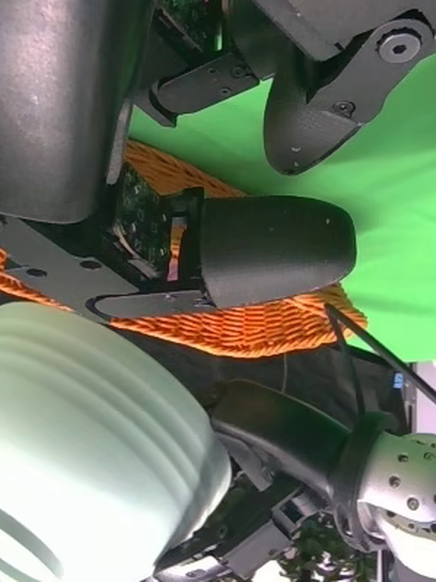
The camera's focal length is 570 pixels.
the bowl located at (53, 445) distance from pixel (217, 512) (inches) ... 4.2
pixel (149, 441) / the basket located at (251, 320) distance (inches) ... 10.3
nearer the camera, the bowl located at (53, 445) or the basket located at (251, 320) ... bowl
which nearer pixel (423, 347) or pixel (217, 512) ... pixel (217, 512)
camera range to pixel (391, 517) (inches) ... 11.8
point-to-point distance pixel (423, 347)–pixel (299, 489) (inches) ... 18.7
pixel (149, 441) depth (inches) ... 12.4
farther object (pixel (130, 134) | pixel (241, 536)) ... pixel (130, 134)
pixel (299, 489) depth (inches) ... 12.7
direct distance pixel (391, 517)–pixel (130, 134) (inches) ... 11.0
